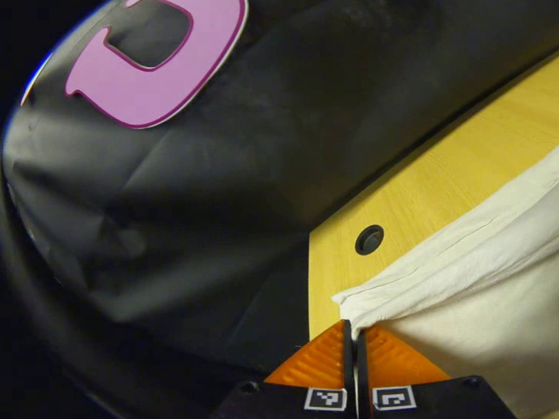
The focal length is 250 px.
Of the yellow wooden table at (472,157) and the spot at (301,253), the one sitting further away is the spot at (301,253).
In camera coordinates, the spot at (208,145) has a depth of 33.9 cm.
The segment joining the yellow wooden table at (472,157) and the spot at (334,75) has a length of 23.6 cm.
